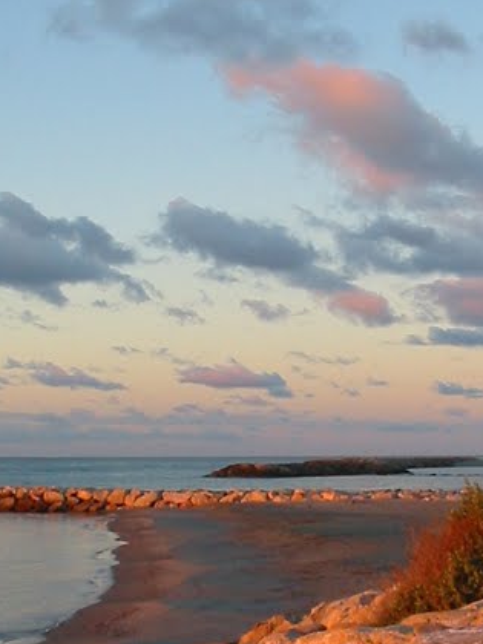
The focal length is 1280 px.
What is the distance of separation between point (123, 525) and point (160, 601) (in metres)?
22.4

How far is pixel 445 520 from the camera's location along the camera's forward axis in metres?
15.4

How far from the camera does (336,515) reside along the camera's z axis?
41.4m

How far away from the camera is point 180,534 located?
38.2 metres

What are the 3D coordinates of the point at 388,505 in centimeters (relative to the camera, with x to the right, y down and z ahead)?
(538, 674, 4658)

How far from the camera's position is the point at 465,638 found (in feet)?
26.5

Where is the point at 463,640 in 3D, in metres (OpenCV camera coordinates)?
(1.42, 2.03, 8.08)

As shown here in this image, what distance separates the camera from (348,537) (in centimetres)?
3294

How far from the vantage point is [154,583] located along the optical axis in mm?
25525

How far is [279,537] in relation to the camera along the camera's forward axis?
34334 millimetres

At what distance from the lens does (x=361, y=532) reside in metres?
34.2

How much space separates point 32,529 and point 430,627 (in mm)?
35276

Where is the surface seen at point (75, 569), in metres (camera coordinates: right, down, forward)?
(-3.86, 5.80, 29.66)

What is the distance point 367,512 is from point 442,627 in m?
32.4

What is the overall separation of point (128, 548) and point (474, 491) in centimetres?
2117

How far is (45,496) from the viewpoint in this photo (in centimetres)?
6062
